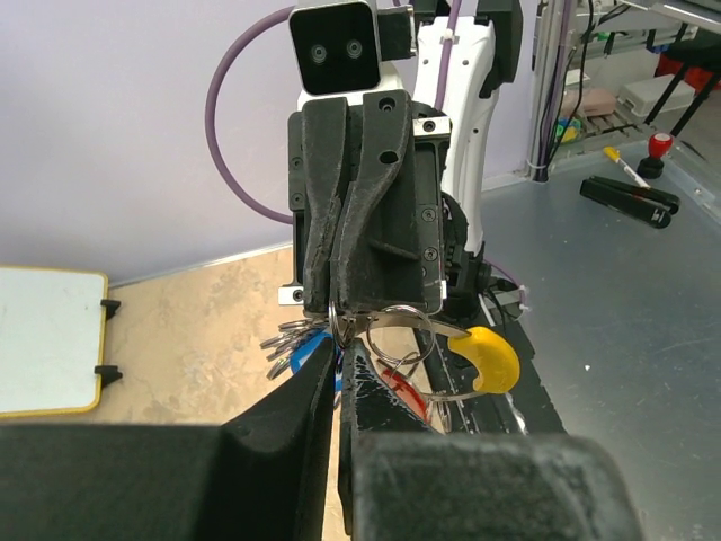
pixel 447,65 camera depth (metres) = 0.365
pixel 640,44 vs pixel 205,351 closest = pixel 205,351
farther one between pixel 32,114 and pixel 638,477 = pixel 32,114
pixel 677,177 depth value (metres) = 0.783
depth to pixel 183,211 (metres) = 0.802
